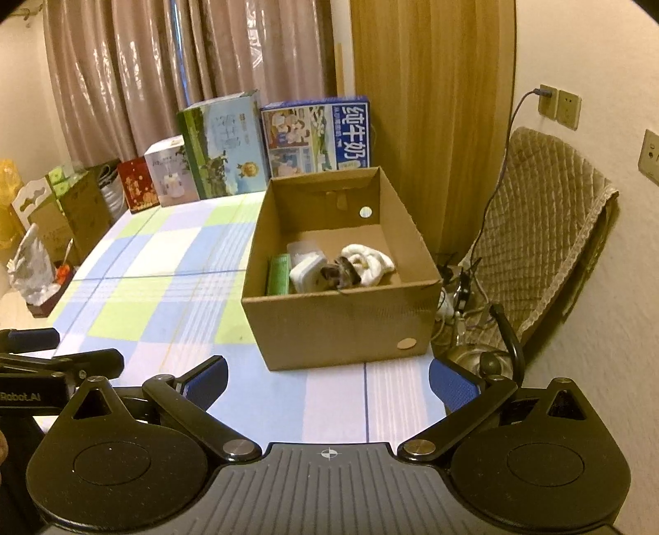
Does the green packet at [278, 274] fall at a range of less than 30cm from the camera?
No
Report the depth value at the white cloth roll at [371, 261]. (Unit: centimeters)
45.8
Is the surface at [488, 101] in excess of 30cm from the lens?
Yes
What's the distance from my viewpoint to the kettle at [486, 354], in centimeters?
49.2
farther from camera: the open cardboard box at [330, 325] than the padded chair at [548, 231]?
No
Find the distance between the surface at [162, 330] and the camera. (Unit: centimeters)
45.7
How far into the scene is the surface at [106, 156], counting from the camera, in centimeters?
149.0
